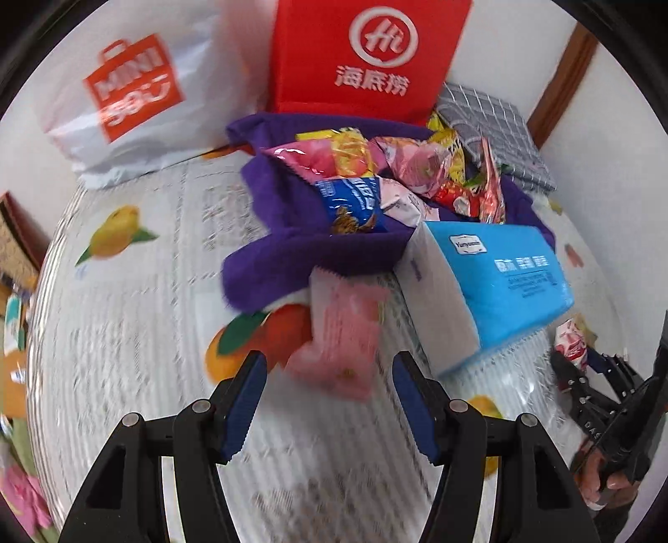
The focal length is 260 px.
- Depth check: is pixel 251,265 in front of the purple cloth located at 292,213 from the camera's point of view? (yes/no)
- yes
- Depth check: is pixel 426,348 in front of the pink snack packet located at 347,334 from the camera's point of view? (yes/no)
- no
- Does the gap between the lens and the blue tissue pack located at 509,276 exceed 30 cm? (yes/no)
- no
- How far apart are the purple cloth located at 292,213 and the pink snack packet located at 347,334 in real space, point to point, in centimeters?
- roughly 8.8 cm
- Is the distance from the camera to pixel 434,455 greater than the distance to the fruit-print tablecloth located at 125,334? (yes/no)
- no
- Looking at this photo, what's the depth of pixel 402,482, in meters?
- roughly 0.117 m
